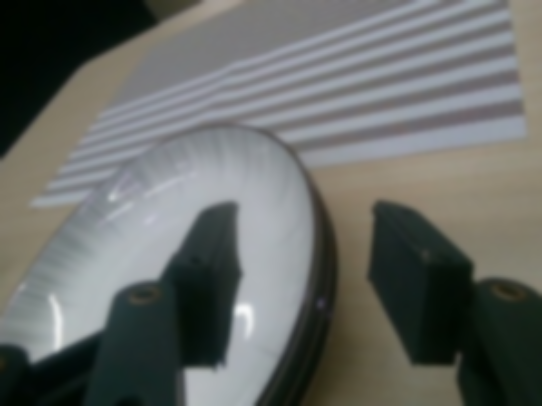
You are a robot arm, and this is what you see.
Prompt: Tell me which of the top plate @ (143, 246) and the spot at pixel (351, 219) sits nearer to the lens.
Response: the spot at pixel (351, 219)

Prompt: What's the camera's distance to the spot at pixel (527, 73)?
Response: 18.2 centimeters

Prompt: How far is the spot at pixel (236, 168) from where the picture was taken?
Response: 19.5 centimeters

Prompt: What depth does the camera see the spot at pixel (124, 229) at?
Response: 22.7 centimeters

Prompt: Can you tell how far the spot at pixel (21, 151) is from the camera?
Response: 55.2 centimeters

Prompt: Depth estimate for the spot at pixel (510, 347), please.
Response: 5.4 centimeters

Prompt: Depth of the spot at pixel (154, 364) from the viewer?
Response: 5.3 centimeters

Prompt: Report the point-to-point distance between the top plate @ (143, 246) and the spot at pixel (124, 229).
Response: 1.7 centimeters

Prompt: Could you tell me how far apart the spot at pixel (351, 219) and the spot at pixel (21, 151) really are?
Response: 56.5 centimeters

